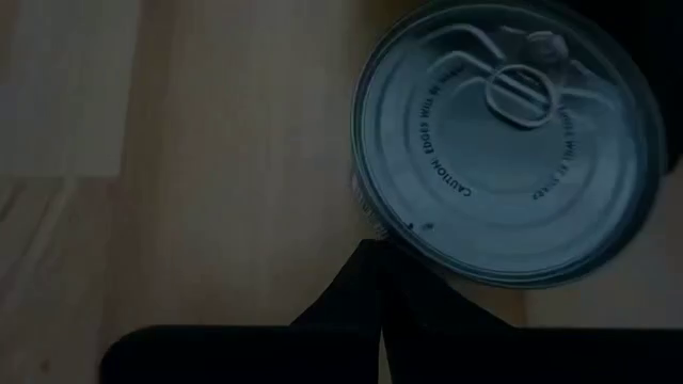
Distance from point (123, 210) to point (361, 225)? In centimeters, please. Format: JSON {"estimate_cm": 8.1}
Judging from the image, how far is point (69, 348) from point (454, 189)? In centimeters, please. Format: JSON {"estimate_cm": 12.8}
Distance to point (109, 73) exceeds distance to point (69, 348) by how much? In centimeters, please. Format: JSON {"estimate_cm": 2.1}
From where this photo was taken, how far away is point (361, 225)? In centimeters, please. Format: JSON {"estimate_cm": 11.8}
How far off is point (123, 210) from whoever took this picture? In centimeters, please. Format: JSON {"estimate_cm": 11.6}
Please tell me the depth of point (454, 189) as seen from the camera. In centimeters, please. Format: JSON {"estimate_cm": 10.2}
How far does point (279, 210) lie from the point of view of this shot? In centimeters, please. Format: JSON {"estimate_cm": 11.8}
